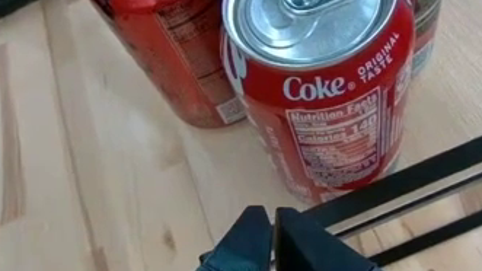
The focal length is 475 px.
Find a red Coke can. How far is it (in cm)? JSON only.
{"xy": [318, 53], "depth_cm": 13.9}
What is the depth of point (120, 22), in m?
0.191
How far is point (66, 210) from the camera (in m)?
0.455
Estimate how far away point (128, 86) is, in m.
0.499
